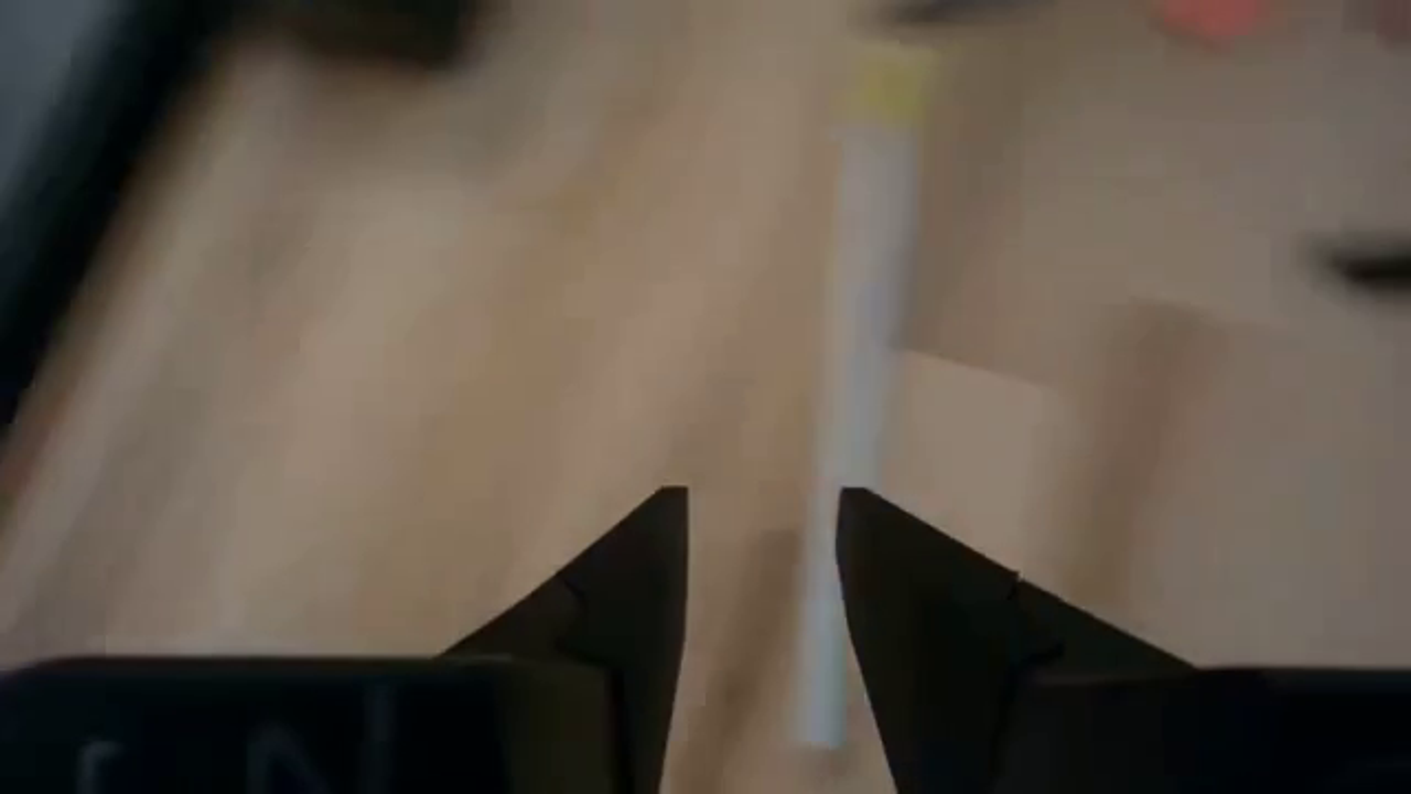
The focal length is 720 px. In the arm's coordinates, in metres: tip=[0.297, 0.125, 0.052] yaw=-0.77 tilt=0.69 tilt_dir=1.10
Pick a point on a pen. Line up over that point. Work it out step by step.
Pen: at (856, 398)
Spot straight below the gripper: (815, 562)
Error right in the image: about 0.011 m
Error up in the image: about 0.037 m
Image right, in the arm's axes = (cos(yaw), sin(yaw)) = (cos(-0.77), sin(-0.77)) = (0.718, -0.696)
Image up, in the arm's axes = (-sin(yaw), cos(yaw)) = (0.696, 0.718)
Move = error right * image right + error up * image up = 0.011 * (0.718, -0.696) + 0.037 * (0.696, 0.718) = (0.034, 0.019) m
Goal = tip + move = (0.297, 0.125) + (0.034, 0.019) = (0.331, 0.144) m
Distance to move = sqrt(0.034^2 + 0.019^2) = 0.039 m
Lined up to begin with (within 0.02 m)? 0.039 >= 0.02, so no
